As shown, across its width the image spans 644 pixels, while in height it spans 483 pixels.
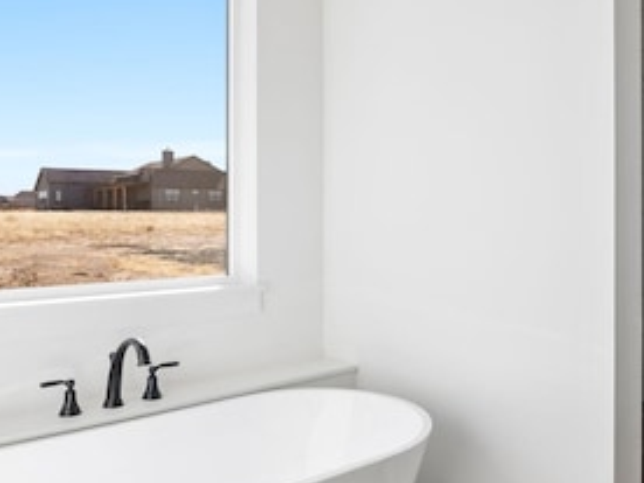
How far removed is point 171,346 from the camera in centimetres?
270

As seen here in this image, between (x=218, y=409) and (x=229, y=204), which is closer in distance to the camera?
(x=218, y=409)

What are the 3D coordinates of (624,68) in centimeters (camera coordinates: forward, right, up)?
(198, 87, 49)

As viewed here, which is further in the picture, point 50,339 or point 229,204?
point 229,204

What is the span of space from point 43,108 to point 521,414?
74.1 inches

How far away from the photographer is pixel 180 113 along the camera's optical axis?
2858 mm

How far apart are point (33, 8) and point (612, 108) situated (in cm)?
190

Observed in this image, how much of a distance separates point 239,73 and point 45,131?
76 cm

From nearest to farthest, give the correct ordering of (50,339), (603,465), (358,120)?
(603,465) → (50,339) → (358,120)

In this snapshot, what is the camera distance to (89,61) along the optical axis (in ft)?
8.77

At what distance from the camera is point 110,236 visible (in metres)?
2.71

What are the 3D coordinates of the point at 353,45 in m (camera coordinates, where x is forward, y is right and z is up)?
(2.90, 0.14, 0.78)

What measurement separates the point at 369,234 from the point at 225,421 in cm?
89

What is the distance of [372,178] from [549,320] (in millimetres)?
948

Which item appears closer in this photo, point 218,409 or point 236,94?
point 218,409

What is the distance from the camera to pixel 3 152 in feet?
8.23

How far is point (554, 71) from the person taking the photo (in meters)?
2.14

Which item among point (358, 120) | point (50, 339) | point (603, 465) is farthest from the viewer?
point (358, 120)

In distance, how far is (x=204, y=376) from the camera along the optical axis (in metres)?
2.78

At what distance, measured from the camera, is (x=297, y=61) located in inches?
117

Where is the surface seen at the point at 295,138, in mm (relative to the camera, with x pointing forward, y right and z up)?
(2985, -96, 419)

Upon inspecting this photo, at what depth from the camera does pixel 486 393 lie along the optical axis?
2420mm

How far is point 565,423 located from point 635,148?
855 millimetres
